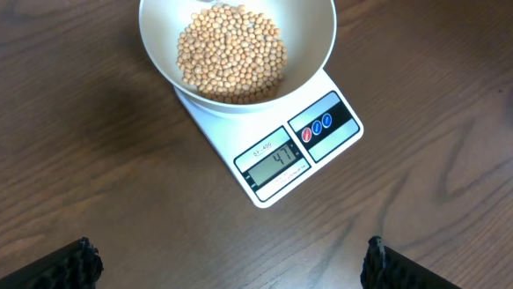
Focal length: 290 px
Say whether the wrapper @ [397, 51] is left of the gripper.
no wrapper visible
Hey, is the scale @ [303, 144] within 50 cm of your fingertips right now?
yes
